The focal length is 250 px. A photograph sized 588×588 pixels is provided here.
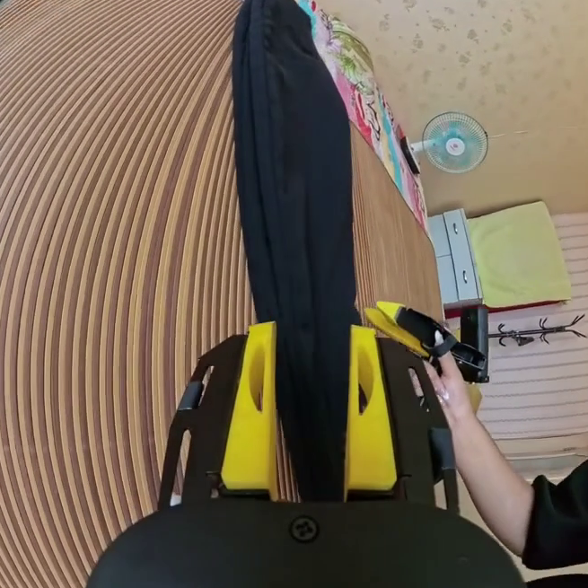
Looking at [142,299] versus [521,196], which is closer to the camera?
[142,299]

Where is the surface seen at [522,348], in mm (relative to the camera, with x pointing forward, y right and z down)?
(1887, 2359, 476)

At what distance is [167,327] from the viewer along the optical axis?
168 mm

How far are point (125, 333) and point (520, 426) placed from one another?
131.14 inches

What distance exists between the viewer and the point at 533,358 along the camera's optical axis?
1801 millimetres

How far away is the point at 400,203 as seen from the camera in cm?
91.0

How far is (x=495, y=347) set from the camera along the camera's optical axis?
206.4 centimetres

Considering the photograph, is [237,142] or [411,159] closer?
[237,142]

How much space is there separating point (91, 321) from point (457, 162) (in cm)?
173.0

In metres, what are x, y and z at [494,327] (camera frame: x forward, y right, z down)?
(2.055, 2.035, 0.270)

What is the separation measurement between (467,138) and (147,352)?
1696 mm

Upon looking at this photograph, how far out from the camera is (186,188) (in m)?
0.200

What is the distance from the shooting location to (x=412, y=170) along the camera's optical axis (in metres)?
1.339

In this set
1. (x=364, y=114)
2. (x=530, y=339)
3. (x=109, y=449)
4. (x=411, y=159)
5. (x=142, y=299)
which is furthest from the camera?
(x=530, y=339)

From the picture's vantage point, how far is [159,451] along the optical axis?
0.447 ft

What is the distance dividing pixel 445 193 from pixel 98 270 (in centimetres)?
259.2

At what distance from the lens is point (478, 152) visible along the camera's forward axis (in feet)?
3.628

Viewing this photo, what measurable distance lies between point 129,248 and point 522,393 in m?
3.204

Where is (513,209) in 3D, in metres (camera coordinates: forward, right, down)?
(1.908, 2.188, -0.967)

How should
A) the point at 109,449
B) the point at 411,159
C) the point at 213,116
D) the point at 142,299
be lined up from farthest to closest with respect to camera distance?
the point at 411,159 > the point at 213,116 > the point at 142,299 > the point at 109,449

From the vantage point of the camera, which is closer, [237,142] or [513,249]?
[237,142]

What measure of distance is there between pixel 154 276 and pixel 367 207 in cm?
55.6

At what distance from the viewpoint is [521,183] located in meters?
1.632
